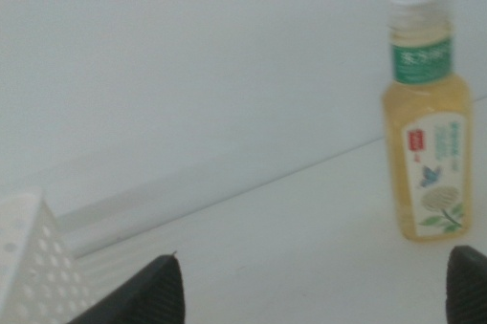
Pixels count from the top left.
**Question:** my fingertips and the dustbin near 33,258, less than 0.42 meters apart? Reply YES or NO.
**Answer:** YES.

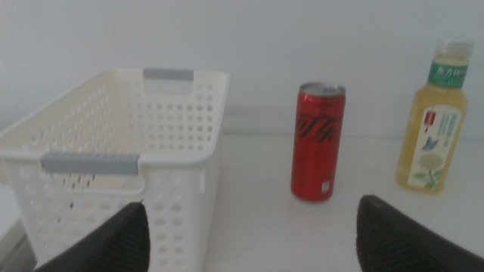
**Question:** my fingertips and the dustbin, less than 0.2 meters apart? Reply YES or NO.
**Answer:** NO.

